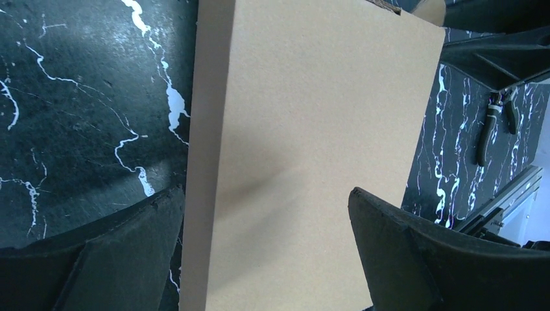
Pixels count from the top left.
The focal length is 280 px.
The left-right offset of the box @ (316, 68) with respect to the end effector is 2.9 cm to the right.
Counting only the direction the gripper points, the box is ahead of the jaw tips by 6.3 cm.
